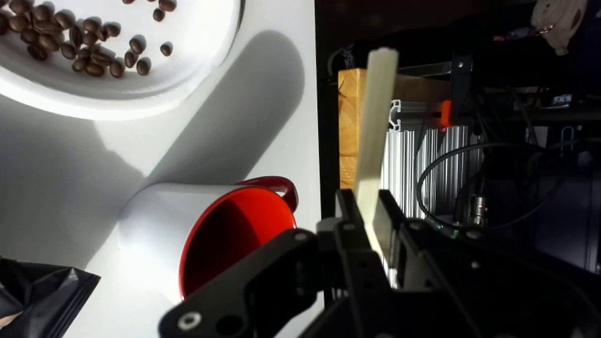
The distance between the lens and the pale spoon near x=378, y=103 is 0.144 metres.
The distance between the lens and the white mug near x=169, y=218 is 0.208 metres.
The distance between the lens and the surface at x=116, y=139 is 0.249 metres.
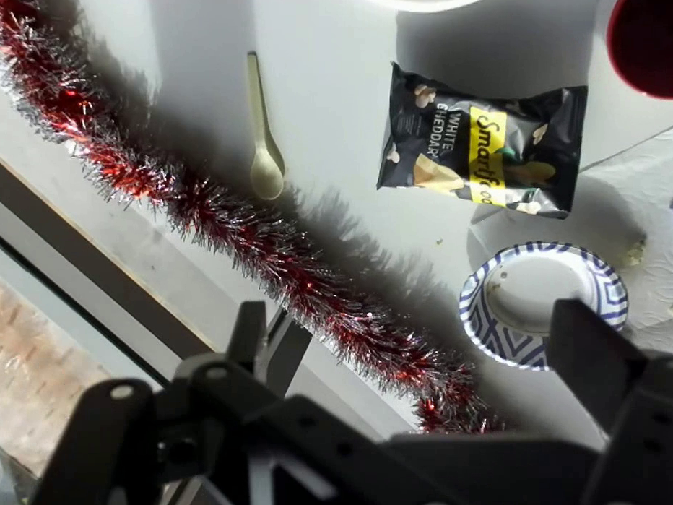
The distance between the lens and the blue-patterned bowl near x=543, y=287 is 0.544 metres.
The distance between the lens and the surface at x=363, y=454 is 0.084 metres.
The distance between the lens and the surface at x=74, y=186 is 0.637 metres.
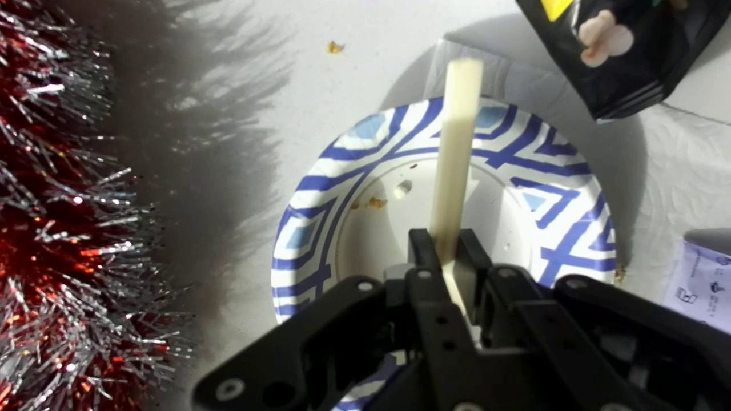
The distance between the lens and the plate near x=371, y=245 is 0.207 metres.
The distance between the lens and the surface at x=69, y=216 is 0.157 metres.
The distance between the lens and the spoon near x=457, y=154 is 0.145 metres.
